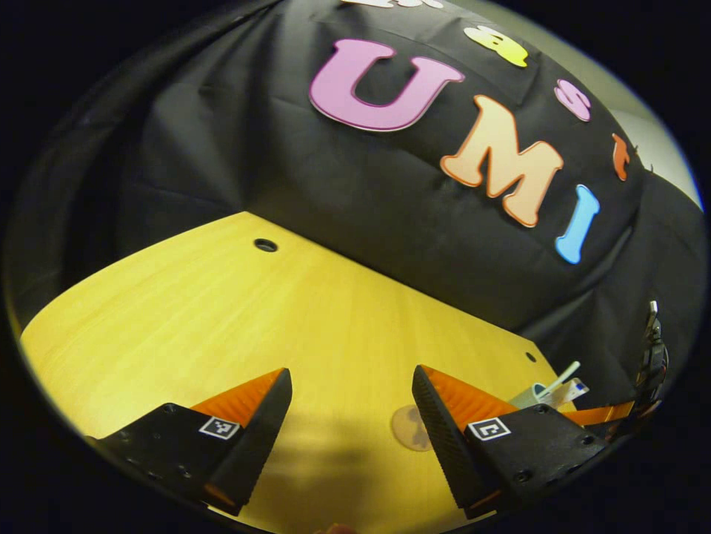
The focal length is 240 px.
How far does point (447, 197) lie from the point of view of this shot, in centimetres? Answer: 51.6
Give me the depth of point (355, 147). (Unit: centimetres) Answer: 48.4
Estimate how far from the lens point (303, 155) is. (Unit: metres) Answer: 0.498
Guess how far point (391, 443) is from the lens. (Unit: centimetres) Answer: 19.0
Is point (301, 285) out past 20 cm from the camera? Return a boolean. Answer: True
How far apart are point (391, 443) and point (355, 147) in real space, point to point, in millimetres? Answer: 607
